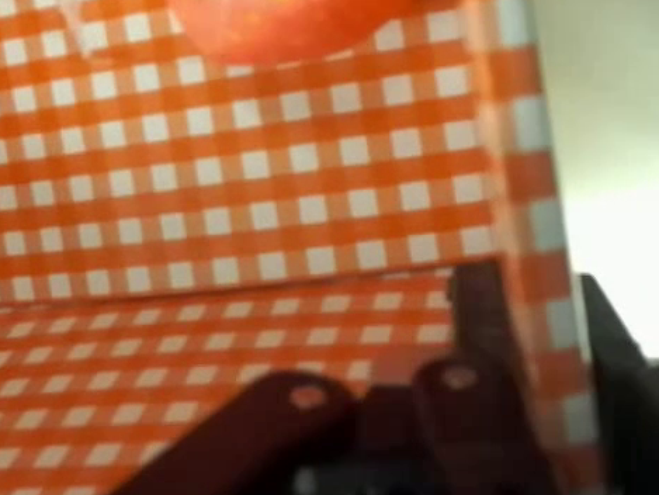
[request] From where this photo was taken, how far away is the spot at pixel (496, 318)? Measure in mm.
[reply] Looks like 144mm.
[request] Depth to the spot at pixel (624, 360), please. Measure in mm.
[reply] The spot at pixel (624, 360) sits about 133mm away.
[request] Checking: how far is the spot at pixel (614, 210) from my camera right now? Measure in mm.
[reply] Around 211mm.
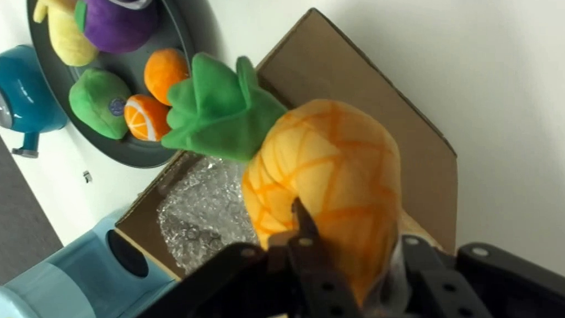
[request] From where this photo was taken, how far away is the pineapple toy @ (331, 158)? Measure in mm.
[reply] Looks like 144mm.
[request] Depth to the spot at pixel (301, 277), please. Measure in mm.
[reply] The spot at pixel (301, 277) sits about 101mm away.
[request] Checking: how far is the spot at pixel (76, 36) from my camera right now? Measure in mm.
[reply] Around 410mm.
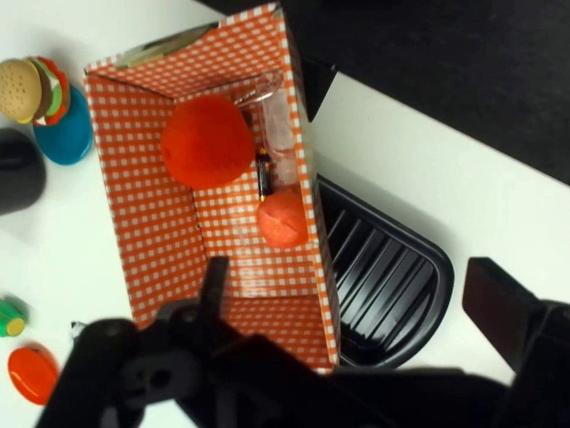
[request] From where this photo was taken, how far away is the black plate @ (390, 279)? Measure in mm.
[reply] Looks like 430mm.
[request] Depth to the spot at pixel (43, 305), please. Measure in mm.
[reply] The spot at pixel (43, 305) sits about 612mm away.
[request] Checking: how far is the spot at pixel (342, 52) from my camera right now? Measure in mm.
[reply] Around 1166mm.
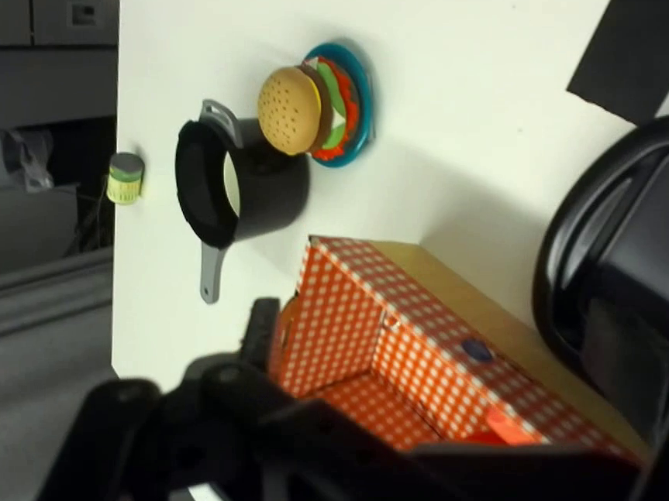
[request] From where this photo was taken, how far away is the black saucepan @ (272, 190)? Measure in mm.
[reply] Looks like 494mm.
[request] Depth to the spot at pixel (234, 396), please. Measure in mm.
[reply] The spot at pixel (234, 396) sits about 108mm away.
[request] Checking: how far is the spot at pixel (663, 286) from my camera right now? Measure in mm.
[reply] Around 313mm.
